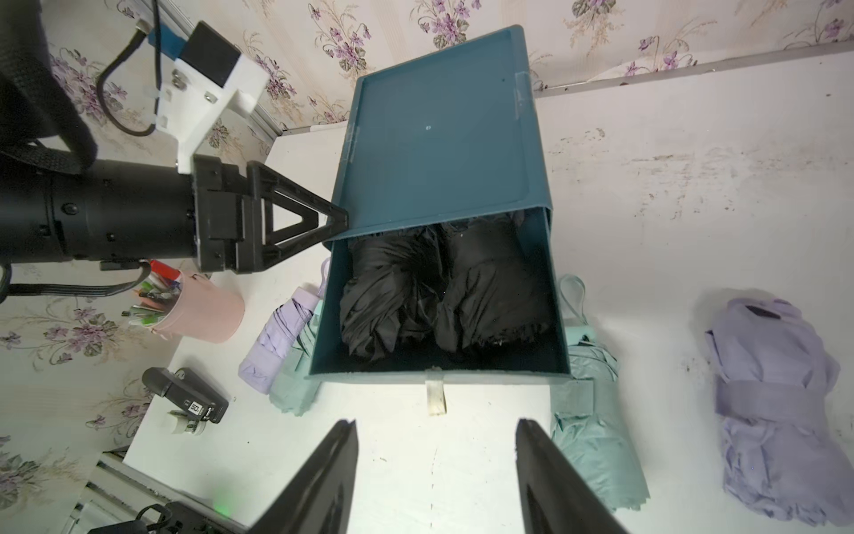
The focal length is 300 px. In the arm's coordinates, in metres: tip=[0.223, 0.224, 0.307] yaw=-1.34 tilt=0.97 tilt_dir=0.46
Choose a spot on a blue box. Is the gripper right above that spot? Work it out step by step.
Blue box: at (443, 145)
Going straight down, the gripper lands at: (512, 433)
Error right in the picture ~ -0.014 m
Error up in the picture ~ 0.204 m
Picture right, in the arm's axes = (cos(yaw), sin(yaw)) = (cos(-1.34), sin(-1.34)) = (0.229, -0.973)
Picture up, in the arm's axes = (-sin(yaw), cos(yaw)) = (0.973, 0.229)
Move = error right * picture right + error up * picture up = -0.014 * (0.229, -0.973) + 0.204 * (0.973, 0.229) = (0.195, 0.060) m
Target = tip + move = (0.223, 0.224) + (0.195, 0.060) = (0.418, 0.284) m
Distance to move = sqrt(0.195**2 + 0.060**2) = 0.204 m
Lined up (within 0.02 m)? 0.204 >= 0.02, so no
